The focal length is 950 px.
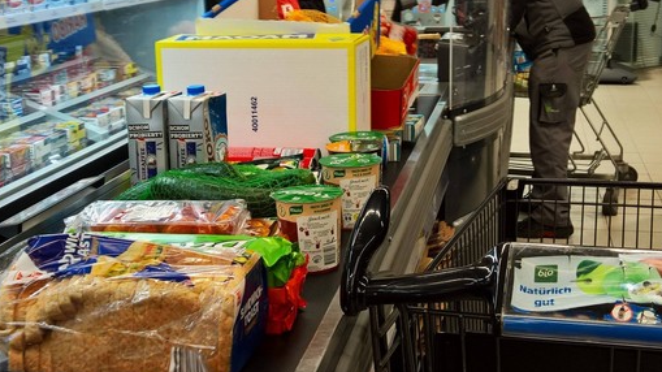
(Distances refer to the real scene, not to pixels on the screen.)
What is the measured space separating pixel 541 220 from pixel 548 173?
341 centimetres

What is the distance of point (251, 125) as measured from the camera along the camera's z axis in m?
2.42

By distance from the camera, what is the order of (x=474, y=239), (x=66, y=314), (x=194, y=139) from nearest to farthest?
(x=66, y=314) → (x=474, y=239) → (x=194, y=139)

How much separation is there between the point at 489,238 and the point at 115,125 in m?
1.67

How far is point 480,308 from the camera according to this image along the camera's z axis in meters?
1.79

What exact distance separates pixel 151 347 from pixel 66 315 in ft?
0.42

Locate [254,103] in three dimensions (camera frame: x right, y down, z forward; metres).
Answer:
(-0.19, -0.21, 2.41)

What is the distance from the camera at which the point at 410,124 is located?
9.39ft

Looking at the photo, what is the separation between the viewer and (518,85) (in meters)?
6.08

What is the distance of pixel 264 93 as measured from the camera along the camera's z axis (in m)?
2.39

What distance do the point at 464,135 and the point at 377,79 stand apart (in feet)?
2.52

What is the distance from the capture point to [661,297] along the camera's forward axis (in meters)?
1.04

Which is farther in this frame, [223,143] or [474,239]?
[223,143]

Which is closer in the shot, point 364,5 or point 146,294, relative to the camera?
point 146,294

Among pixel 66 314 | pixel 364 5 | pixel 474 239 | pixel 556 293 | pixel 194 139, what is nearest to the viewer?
pixel 556 293

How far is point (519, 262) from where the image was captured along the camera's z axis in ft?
3.70

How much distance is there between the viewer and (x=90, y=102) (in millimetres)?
3367

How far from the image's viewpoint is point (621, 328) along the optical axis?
1.01 m

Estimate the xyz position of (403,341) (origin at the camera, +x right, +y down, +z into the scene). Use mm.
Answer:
(90, 193, 1192)

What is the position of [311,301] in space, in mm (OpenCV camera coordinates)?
(-33, 192, 1597)

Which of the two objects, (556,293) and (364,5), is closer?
(556,293)

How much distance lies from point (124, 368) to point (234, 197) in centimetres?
63

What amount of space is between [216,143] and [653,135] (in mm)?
6278
